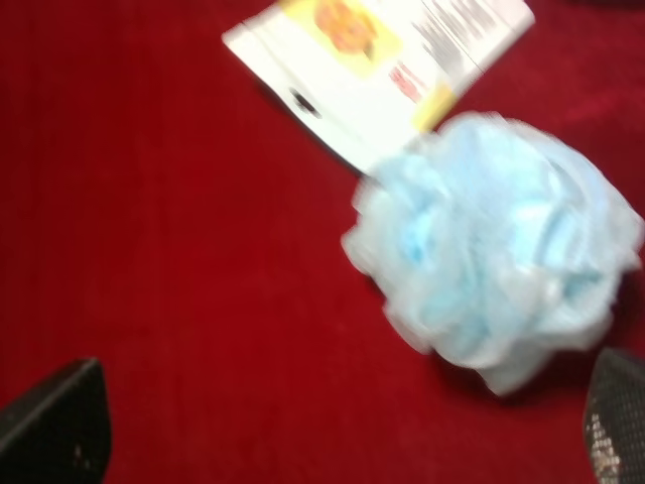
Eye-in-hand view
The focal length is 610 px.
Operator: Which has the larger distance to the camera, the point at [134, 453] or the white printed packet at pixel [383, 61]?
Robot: The white printed packet at pixel [383, 61], by depth.
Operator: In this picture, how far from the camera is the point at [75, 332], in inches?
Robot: I'd estimate 14.3 in.
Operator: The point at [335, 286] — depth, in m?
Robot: That's 0.377 m.
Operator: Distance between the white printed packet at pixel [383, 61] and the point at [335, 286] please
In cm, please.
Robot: approx 16.6 cm
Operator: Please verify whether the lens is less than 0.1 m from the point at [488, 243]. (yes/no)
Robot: no
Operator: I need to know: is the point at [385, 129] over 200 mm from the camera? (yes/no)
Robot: yes
